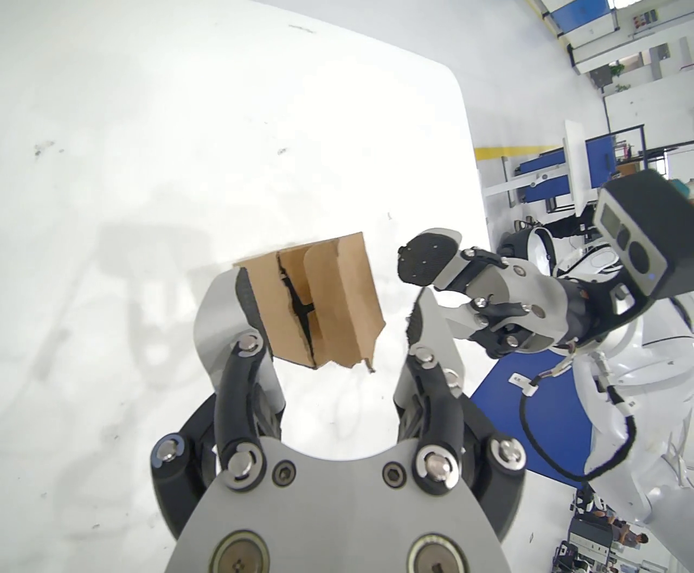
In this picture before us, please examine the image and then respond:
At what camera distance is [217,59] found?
212mm

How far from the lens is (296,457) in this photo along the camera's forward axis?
2.38 inches

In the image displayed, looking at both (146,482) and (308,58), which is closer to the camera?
(146,482)

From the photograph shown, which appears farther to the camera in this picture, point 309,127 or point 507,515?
point 309,127

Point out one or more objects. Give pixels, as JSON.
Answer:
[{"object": "carton", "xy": [335, 283]}]

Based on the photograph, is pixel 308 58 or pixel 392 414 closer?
pixel 308 58

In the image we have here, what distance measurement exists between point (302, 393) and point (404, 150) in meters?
0.349

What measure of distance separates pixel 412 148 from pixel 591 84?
732.2cm

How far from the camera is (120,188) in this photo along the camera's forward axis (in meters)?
0.173

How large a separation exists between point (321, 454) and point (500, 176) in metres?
2.908

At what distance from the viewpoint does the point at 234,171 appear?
0.222m

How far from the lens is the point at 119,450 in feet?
0.560

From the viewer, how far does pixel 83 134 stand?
0.159 metres

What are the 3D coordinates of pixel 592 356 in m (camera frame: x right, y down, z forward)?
(0.216, 0.053, 0.206)

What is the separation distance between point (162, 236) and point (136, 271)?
32mm

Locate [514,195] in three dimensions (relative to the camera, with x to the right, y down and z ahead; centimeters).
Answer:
(173.2, -96.0, 246.6)

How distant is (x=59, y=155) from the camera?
5.97 inches

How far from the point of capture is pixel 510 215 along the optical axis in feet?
8.091
